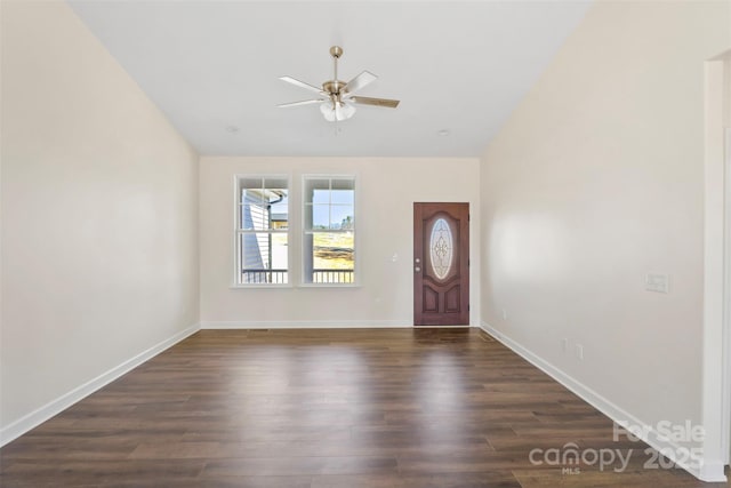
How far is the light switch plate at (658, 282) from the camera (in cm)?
224.0
